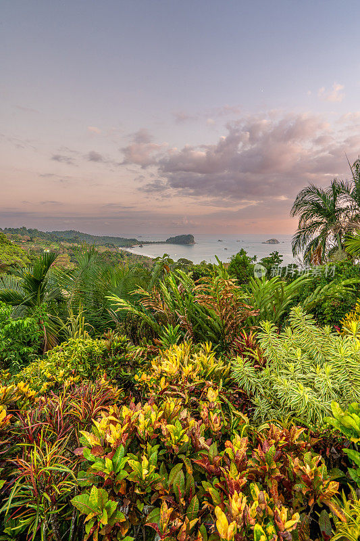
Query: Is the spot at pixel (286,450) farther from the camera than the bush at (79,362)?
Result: no
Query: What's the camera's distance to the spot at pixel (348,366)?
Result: I'd say 2.54 metres.
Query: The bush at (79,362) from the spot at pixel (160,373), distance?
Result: About 1.15 metres.
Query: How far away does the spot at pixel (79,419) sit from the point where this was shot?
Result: 2.53 metres or so.
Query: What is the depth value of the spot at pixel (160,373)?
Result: Somewhere near 2.89 metres.
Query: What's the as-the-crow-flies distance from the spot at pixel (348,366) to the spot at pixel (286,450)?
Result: Somewhere around 0.88 metres.
